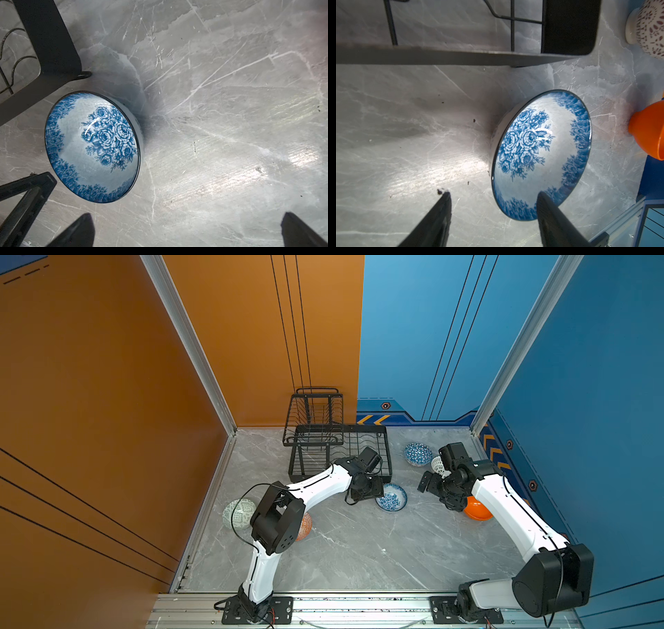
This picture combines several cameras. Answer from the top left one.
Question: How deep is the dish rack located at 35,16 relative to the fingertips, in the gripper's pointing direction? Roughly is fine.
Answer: About 15cm.

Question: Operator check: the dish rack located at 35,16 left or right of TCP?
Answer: Left.

